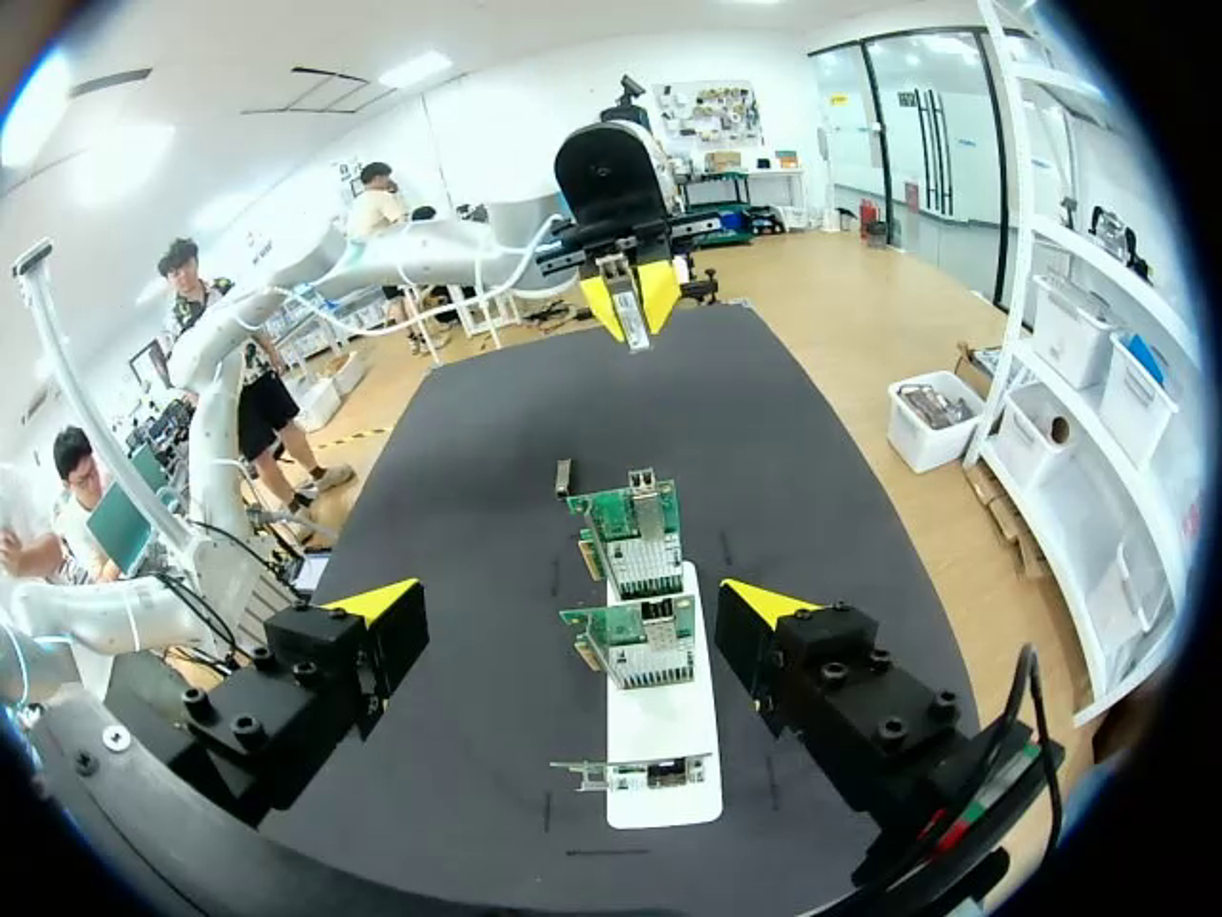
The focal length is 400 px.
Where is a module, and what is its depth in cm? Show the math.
Location: (631, 545)
Edge pixels: (582, 550), (678, 525)
Apparent size = √((678 - 582)² + (550 - 525)²) = 99 px
Real size ≈ 6.7 cm
Depth = focal length × real size / apparent size = 400 × 6.7 / 99 = 27.1 cm
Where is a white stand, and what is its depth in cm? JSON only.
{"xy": [655, 725], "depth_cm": 24.0}
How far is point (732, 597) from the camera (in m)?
0.093
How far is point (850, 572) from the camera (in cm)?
28.6
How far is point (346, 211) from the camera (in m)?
3.092
